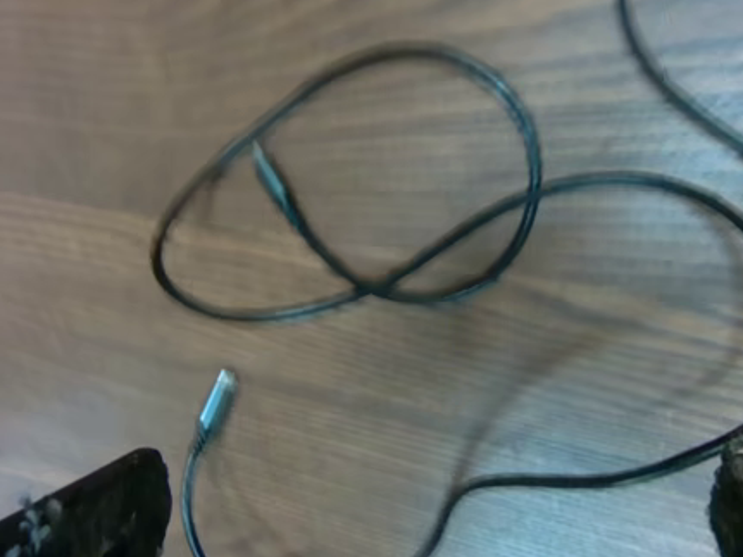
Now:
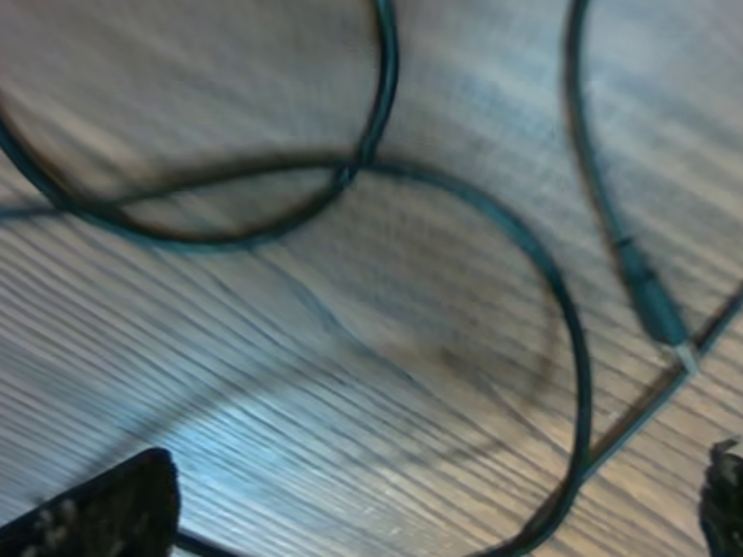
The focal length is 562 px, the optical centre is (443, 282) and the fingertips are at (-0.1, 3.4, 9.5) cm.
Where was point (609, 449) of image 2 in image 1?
out of view
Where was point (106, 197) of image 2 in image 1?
[385, 280]
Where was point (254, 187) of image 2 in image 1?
[478, 239]
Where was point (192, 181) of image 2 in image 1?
[432, 252]
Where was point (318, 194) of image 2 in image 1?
[519, 225]
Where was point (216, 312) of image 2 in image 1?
[492, 331]
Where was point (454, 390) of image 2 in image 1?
[682, 322]
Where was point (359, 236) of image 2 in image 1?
[559, 239]
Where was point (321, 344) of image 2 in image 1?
[567, 325]
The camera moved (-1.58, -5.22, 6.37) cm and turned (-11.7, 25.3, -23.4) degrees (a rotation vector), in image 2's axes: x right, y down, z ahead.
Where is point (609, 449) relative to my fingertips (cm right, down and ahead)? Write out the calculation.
In image 1: out of view, so can't triangulate
Depth by eye: about 19.6 cm
Right of the camera = (x - centre x) * depth / focal length = (609 - 443) * 19.6 / 562 = 5.8 cm
Down from the camera = (y - centre y) * depth / focal length = (449 - 282) * 19.6 / 562 = 5.8 cm
From the fingertips = (right, down, depth) - fingertips = (5.8, 5.8, 19.6) - (-0.1, 3.4, 9.5) = (5.9, 2.4, 10.1) cm
Between the fingers? no
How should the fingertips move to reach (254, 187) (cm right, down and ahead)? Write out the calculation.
In image 1: (478, 239)
Lens distortion: small
Corrected for the turn = (478, 239) rotated by (11.7, -25.3, 23.4) degrees = (264, 80)
Parallax in y = 80 - 187 = -107 px
Pixels from centre = 80 - 282 = -202 px
Depth = (focal length * move down - pixels from centre * move ahead) / parallax = (562 * (-5.22) - (-202) * 6.37) / (-107) = (-2933.64 - (-1286.74)) / (-107) = -1646.9 / (-107) = 15.4 cm
Right of the camera = (x - centre x) * depth / focal length = (254 - 443) * 15.4 / 562 = -5.2 cm
Down from the camera = (y - centre y) * depth / focal length = (187 - 282) * 15.4 / 562 = -2.6 cm
From the fingertips = (right, down, depth) - fingertips = (-5.2, -2.6, 15.4) - (-0.1, 3.4, 9.5) = (-5.1, -6.0, 5.9) cm
Between the fingers? no
